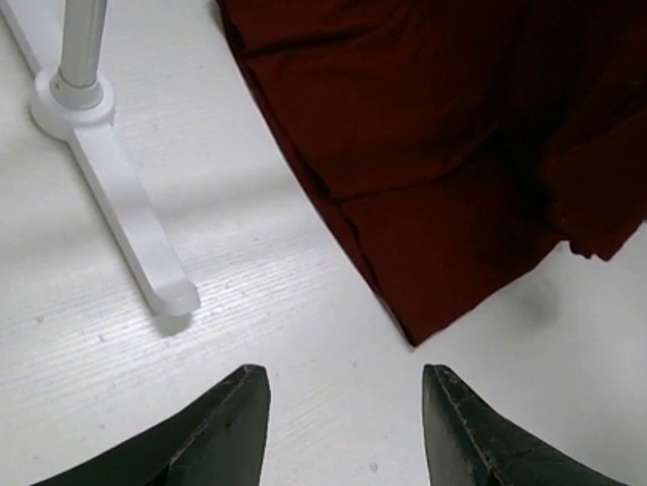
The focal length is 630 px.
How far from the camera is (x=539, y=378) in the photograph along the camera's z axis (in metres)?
0.575

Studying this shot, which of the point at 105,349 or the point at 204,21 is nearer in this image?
the point at 105,349

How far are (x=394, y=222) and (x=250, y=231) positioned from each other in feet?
0.457

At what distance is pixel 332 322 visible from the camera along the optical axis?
51.8 centimetres

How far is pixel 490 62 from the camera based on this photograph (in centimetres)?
67.6

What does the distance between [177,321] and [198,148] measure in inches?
6.00

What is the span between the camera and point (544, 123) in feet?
2.111

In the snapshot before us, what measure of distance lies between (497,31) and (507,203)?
182 mm

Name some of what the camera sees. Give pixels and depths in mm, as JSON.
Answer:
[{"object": "shirt", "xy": [490, 90], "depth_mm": 675}]

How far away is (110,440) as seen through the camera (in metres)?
0.419

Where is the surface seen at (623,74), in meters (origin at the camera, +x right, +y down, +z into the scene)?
(0.247, -0.139, 0.511)

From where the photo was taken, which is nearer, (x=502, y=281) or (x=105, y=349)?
(x=105, y=349)

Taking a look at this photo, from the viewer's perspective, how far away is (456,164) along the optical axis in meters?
0.634

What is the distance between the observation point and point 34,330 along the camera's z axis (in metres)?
0.431

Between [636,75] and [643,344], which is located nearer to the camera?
[636,75]

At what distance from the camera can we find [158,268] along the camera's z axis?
0.461 meters

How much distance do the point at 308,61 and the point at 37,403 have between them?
15.30 inches

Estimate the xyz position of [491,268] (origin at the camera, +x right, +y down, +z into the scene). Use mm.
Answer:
(165, 25, 604)
